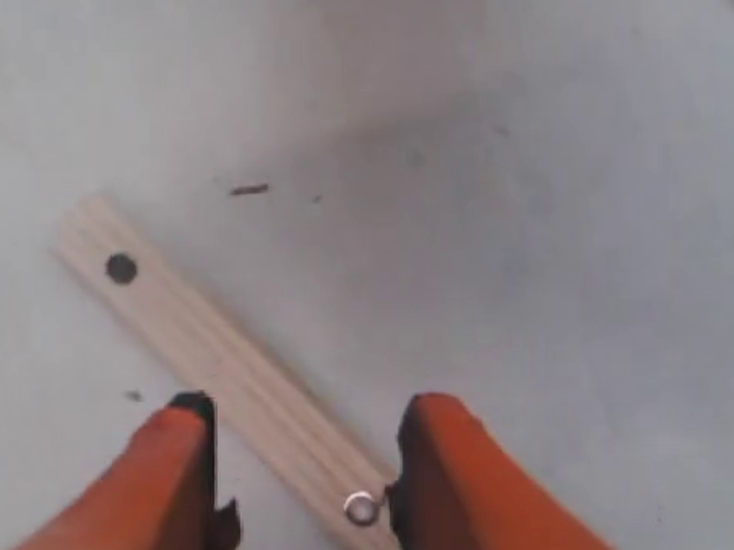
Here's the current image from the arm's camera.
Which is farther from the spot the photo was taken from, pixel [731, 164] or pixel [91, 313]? pixel [91, 313]
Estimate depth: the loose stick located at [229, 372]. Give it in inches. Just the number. 7.3
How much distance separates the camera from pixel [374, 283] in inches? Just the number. 7.0
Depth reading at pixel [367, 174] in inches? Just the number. 6.9
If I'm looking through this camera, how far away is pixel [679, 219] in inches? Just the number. 6.5
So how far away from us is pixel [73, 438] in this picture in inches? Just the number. 7.6
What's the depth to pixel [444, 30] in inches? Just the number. 6.7
